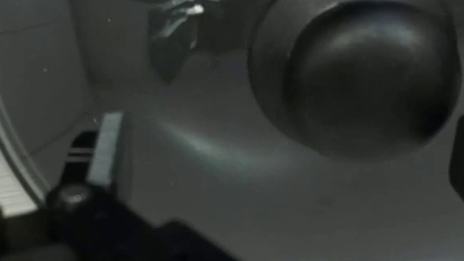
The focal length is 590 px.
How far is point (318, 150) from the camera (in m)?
0.16
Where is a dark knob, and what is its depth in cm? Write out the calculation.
Location: (374, 74)
Opposite edges: (249, 78), (457, 44)
Apparent span = √((457 − 249)² + (78 − 44)²) = 211 px
Real span ≈ 5.5 cm
Distance from the camera = focal length × real span ÷ apparent span = 590 × 5.5 ÷ 211 = 15.4 cm
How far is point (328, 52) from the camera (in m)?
0.15
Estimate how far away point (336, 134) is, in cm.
15.6
